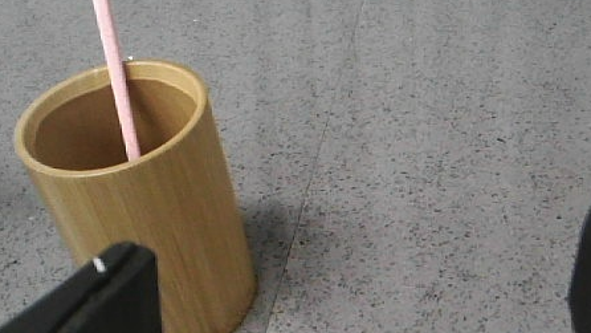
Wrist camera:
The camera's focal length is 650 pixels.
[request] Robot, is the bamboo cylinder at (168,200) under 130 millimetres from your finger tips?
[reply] No
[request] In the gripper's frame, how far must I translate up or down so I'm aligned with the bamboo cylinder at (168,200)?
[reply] Down: 63 millimetres
